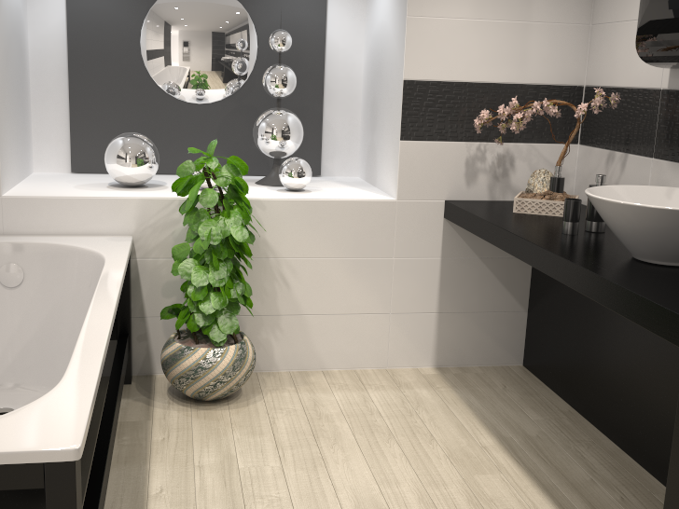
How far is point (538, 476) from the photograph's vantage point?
3058mm

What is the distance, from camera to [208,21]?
432cm

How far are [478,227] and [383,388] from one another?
885 mm

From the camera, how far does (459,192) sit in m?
3.98

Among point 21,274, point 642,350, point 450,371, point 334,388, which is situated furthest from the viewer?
point 450,371

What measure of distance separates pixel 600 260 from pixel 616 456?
942 mm

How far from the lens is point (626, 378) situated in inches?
129

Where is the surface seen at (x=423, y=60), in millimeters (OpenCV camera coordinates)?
(387, -892, 3806)

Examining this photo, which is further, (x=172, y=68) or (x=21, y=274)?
(x=172, y=68)

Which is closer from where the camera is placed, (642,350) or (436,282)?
(642,350)

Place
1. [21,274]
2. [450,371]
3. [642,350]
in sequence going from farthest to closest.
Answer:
[450,371] → [21,274] → [642,350]

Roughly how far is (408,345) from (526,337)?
608mm

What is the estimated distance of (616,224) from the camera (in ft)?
8.87

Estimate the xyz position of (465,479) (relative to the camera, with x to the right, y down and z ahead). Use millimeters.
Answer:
(457, 815, 3008)

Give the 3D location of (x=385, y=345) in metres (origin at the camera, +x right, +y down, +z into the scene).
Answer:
(0.23, 0.45, 4.07)

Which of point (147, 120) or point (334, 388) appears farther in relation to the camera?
point (147, 120)

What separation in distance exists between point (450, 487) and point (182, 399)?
1.28 meters

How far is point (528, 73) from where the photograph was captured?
3916 mm

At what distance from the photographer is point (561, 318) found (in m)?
3.82

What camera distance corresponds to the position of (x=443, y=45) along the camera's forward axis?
3.81 metres

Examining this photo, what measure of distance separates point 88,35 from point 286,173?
132cm

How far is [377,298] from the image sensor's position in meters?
4.01

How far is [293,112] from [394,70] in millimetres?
808
